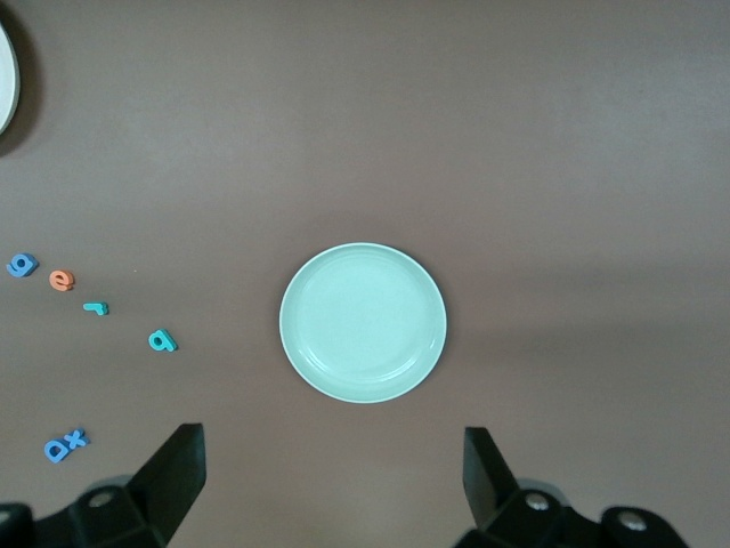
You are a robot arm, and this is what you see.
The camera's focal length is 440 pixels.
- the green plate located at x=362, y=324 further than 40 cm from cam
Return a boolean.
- true
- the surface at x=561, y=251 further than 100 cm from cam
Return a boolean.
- false
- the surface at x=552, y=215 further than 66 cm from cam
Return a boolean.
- false
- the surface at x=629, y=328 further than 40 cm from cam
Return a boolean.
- true
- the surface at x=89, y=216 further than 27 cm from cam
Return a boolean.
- true
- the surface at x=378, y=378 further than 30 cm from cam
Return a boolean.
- true
